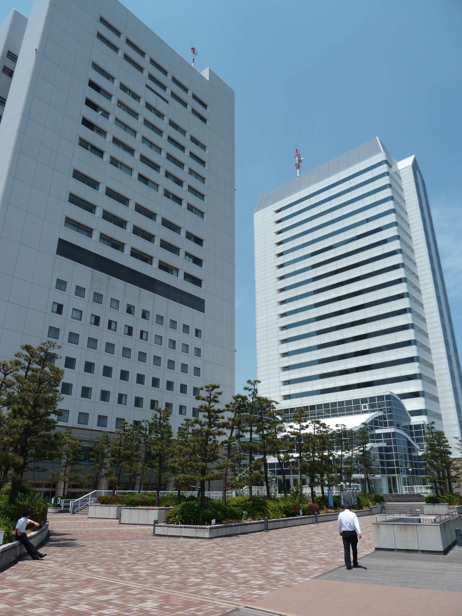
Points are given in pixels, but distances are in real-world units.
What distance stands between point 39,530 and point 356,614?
14.2 m

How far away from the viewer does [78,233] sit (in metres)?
48.9

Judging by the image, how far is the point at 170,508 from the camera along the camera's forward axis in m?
30.1

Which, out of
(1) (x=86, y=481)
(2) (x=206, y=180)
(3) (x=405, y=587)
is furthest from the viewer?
(2) (x=206, y=180)

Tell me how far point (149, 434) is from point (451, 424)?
59.5 m

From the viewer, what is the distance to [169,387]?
5434 cm

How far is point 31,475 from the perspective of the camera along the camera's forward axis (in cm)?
4097

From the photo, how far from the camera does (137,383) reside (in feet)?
166

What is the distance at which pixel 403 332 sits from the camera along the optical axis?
77.8 m

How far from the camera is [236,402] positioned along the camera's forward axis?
107ft

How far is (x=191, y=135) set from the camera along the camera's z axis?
226 ft

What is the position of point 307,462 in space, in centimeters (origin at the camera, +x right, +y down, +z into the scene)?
(700, 1421, 3841)

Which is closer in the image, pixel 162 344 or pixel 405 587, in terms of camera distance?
pixel 405 587

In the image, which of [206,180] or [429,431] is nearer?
[429,431]

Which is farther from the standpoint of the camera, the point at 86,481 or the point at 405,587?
the point at 86,481

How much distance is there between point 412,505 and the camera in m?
47.8

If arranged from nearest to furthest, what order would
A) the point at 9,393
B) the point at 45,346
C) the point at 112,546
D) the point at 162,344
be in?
the point at 112,546 → the point at 9,393 → the point at 45,346 → the point at 162,344

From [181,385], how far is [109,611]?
1887 inches

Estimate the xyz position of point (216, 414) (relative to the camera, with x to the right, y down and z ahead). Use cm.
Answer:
(-102, 760, 2994)

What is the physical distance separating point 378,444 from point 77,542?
51.6 m

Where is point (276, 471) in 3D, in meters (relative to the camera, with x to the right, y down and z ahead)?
(7.24, 26.02, 66.50)

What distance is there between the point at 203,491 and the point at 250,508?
17.2ft

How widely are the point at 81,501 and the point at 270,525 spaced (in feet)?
71.4
